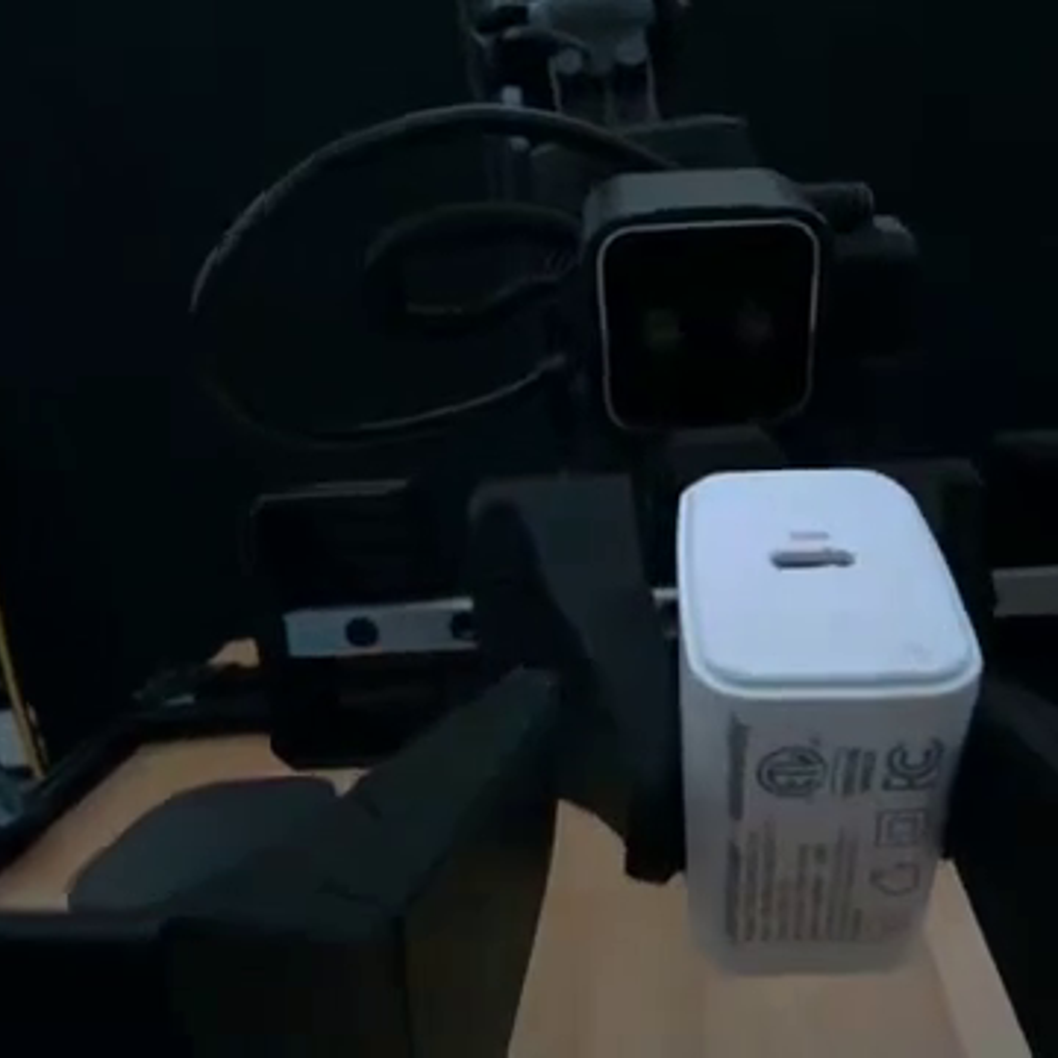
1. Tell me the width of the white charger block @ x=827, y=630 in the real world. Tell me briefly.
Somewhere near 27 millimetres.
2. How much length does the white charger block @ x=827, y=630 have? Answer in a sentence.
It measures roughly 56 millimetres.
